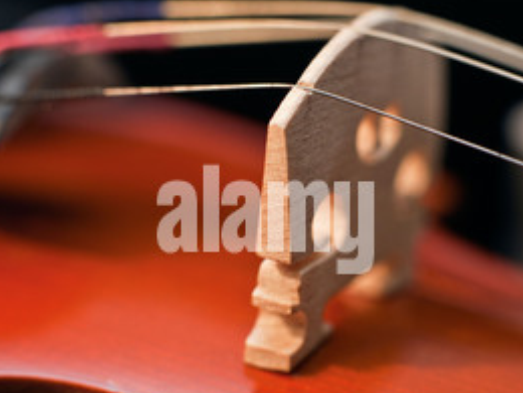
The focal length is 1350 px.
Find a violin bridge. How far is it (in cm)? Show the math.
Pixel: (346, 182)
Edge pixels: (278, 367), (399, 21)
Apparent span = sqrt((399 - 278)^2 + (367 - 21)^2) = 367 px
Physical span: about 3.6 cm
Distance from the camera = focal length * physical span / apparent span = 1350 * 3.6 / 367 = 13.2 cm
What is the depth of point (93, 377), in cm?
13.0
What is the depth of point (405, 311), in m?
0.15
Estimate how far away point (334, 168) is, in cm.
13.2
